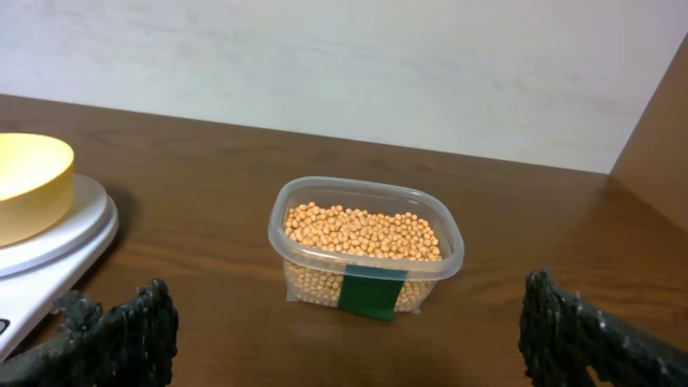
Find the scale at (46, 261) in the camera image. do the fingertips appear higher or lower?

lower

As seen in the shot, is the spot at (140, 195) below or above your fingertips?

above

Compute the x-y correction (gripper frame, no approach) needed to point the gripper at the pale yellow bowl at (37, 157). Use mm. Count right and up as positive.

[-269, -28]

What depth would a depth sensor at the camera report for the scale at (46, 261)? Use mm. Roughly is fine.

264

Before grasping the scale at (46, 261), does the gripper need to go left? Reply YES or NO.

YES

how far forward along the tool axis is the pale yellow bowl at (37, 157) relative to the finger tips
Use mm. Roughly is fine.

216

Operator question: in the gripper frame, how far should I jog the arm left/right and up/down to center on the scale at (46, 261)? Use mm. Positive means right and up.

[-226, -87]

